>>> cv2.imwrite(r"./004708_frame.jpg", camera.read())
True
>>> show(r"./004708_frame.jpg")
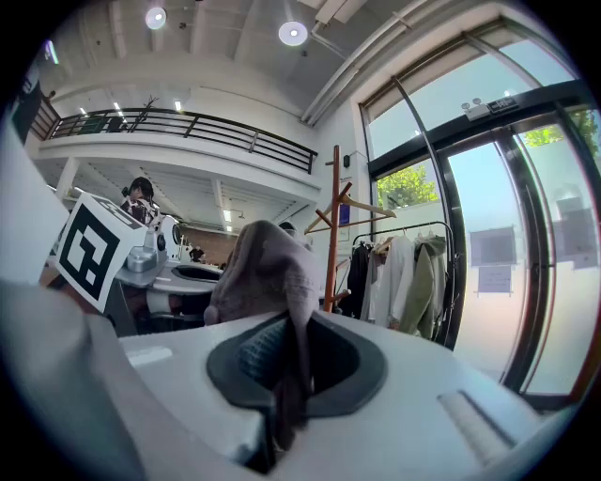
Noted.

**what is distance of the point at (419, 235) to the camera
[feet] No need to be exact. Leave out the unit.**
3

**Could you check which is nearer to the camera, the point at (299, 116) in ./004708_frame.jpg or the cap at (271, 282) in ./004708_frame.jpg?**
cap at (271, 282) in ./004708_frame.jpg

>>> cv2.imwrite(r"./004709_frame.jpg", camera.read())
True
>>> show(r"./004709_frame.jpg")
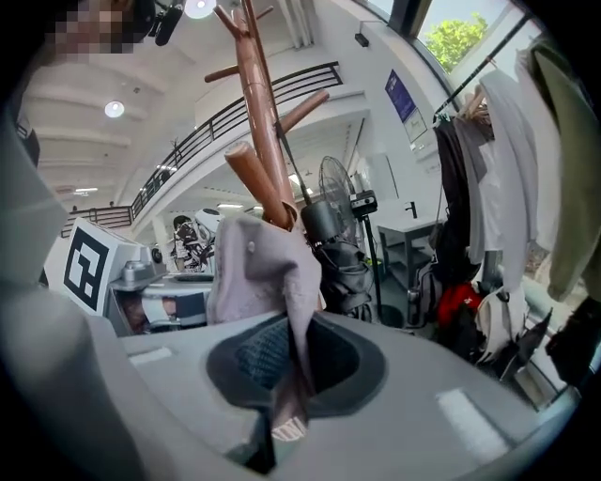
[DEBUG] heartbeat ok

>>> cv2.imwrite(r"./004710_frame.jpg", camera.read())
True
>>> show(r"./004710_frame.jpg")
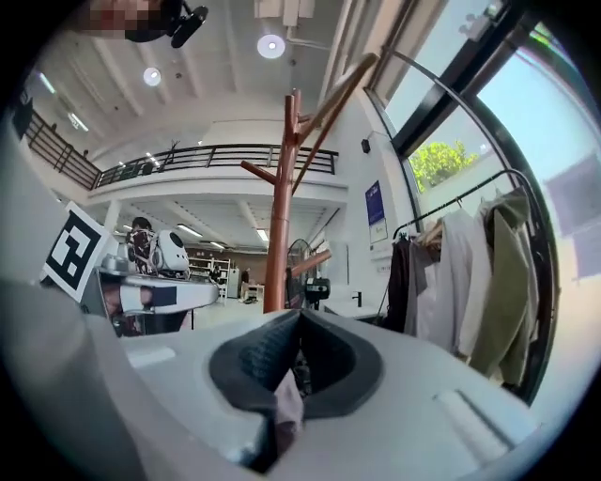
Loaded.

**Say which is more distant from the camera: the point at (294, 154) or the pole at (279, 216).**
point at (294, 154)

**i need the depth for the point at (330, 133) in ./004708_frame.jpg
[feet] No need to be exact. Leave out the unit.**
8

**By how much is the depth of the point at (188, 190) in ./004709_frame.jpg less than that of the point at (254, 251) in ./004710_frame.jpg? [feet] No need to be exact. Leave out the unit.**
7

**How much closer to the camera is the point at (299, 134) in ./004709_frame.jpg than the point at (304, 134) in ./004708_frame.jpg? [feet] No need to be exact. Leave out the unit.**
4

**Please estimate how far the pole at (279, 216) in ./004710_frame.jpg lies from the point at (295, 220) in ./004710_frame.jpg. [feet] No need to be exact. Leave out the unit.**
11

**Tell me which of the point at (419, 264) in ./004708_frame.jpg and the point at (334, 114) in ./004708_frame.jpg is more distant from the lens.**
point at (334, 114) in ./004708_frame.jpg

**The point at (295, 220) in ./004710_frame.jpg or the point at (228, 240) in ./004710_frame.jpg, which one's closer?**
point at (295, 220) in ./004710_frame.jpg

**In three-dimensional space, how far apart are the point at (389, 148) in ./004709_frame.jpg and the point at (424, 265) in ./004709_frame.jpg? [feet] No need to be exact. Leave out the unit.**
4

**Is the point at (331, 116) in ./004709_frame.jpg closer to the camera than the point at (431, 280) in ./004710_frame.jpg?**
No.

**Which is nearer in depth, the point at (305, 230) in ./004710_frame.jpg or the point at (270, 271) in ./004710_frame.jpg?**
point at (270, 271) in ./004710_frame.jpg

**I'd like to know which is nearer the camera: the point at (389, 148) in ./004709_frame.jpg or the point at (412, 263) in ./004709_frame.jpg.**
point at (412, 263) in ./004709_frame.jpg

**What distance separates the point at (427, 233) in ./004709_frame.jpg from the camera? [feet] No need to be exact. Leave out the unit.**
3

